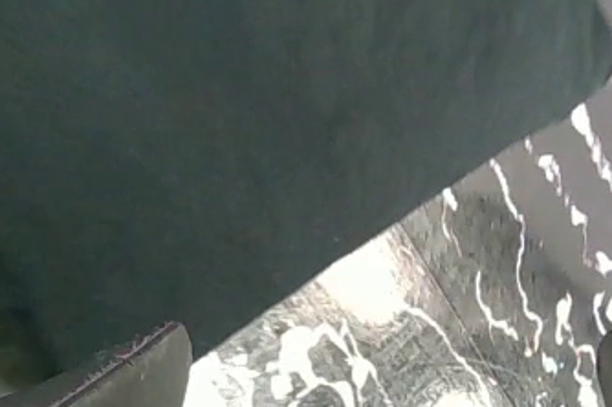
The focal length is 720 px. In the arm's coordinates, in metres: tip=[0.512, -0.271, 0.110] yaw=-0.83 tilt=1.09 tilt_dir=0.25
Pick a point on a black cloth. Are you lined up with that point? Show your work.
Black cloth: at (162, 52)
Going straight down, the gripper lands at: (193, 321)
Gap right in the picture ≈ -0.013 m
Gap up in the picture ≈ 0.079 m
Picture right, in the arm's axes = (cos(yaw), sin(yaw)) = (cos(-0.83), sin(-0.83)) = (0.675, -0.738)
Picture up, in the arm's axes = (-sin(yaw), cos(yaw)) = (0.738, 0.675)
Move = gap right × picture right + gap up × picture up = -0.013 × (0.675, -0.738) + 0.079 × (0.738, 0.675) = (0.050, 0.063) m
Target = tip + move = (0.512, -0.271) + (0.050, 0.063) = (0.562, -0.208) m
Distance to move = √(0.050² + 0.063²) = 0.080 m
Lined up (within 0.02 m)? 0.080 ≥ 0.02, so no
